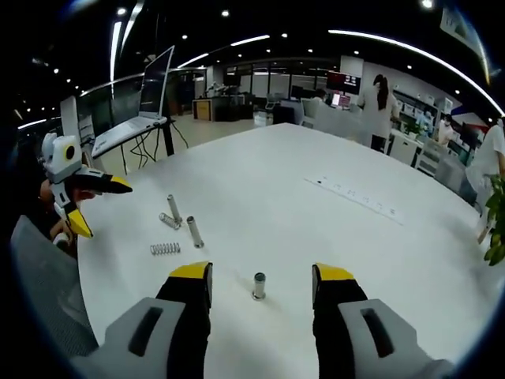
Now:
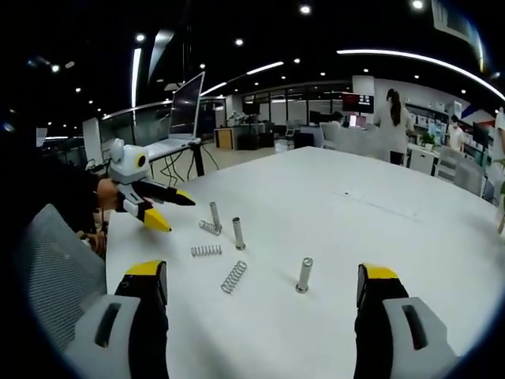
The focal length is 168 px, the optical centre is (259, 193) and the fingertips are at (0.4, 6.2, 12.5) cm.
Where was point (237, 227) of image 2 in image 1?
[192, 227]
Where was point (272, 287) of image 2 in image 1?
[228, 292]
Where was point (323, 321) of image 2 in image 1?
[280, 332]
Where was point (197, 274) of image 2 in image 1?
[156, 275]
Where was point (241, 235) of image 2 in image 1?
[197, 234]
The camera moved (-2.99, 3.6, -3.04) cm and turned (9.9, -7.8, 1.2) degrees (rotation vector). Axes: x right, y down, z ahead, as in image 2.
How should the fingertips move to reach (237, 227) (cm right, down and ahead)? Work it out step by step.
Match in image 1: (192, 227)
Lens distortion: small
Corrected for the turn = (192, 227) rotated by (-9.9, 7.8, -1.2) degrees = (216, 258)
Disparity in y = 258 − 227 = 31 px
Pixels from centre = 258 − 193 = 65 px
Depth = (focal length × move down − pixels from centre × move ahead) / disparity = (168 × 3.6 − 65 × (-3.04)) / 31 = (604.8 − (-197.6)) / 31 = 802.4 / 31 = 25.9 cm
Right of the camera ≈ -3.5 cm
Down from the camera ≈ 5.5 cm
From the fingertips = (right, down, depth) − fingertips = (-3.5, 5.5, 25.9) − (0.4, 6.2, 12.5) = (-3.9, -0.7, 13.4) cm
Would closing now pinch that exact spot? no
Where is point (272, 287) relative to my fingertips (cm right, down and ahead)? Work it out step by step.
Match in image 1: (228, 292)
Lens distortion: too large to triangulate
Depth ≈ 19.8 cm
Right of the camera ≈ 1.8 cm
Down from the camera ≈ 12.5 cm
From the fingertips = (right, down, depth) − fingertips = (1.8, 12.5, 19.8) − (0.4, 6.2, 12.5) = (1.4, 6.3, 7.3) cm
Would closing now pinch that exact spot? no
